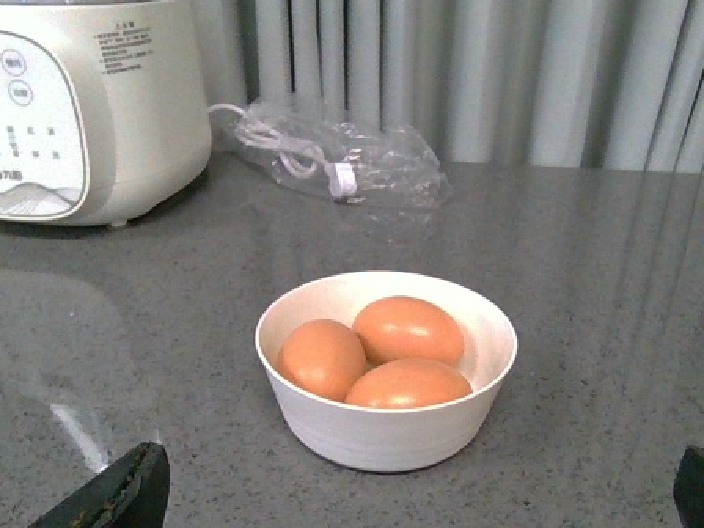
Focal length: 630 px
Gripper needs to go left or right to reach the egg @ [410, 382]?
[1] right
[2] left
[1]
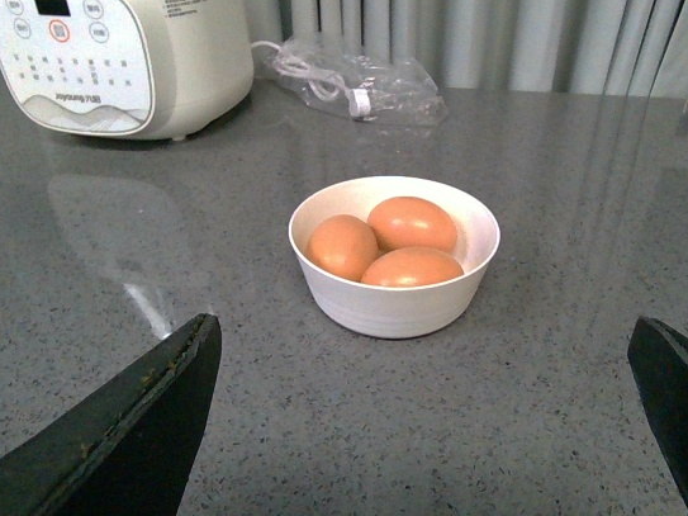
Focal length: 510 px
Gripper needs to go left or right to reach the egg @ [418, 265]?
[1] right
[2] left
[1]
